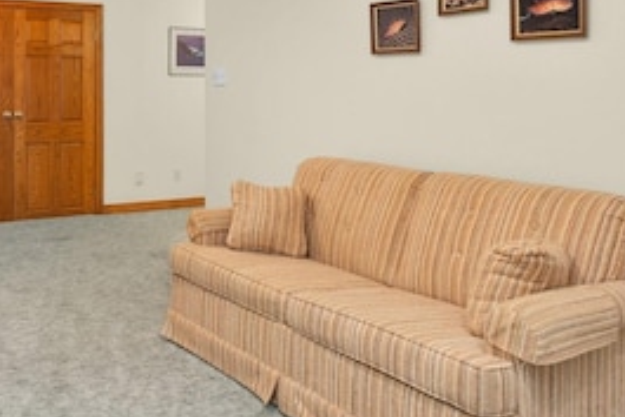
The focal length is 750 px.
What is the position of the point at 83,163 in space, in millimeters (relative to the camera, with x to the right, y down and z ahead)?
(-2142, -415, 6817)

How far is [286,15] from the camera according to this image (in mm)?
4100

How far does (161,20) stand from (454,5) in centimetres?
451

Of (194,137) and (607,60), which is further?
(194,137)

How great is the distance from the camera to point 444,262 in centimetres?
289

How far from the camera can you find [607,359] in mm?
2446

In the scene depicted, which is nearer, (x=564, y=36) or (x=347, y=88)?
(x=564, y=36)

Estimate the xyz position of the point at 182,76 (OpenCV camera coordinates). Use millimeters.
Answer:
(-1295, -1316, 7305)

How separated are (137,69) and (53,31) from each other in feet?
3.00

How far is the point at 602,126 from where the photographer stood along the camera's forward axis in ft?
9.17

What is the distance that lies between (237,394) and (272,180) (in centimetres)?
164

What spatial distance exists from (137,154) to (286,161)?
130 inches

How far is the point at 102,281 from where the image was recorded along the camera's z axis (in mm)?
4494

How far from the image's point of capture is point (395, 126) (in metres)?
3.56

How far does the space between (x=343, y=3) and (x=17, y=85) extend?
3.76 m

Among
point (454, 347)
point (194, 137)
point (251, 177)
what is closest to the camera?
point (454, 347)

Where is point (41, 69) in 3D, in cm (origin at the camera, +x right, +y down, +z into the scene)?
(-245, -125, 643)

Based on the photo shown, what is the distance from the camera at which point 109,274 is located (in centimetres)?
467

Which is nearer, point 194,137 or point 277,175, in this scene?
point 277,175

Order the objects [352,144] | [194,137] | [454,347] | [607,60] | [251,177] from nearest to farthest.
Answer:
1. [454,347]
2. [607,60]
3. [352,144]
4. [251,177]
5. [194,137]

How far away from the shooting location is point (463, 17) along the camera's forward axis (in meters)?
3.21

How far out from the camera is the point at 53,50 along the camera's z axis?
255 inches

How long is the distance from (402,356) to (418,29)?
1.65m
